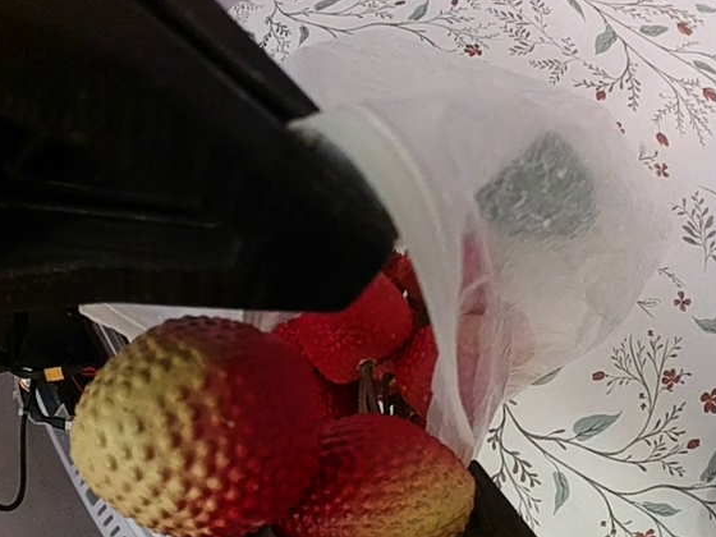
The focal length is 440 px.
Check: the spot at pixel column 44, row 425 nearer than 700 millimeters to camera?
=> yes
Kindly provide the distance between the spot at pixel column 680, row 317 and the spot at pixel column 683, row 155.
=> 118 millimeters
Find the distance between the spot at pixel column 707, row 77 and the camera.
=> 251 millimeters
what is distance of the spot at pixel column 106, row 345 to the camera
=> 333 millimeters
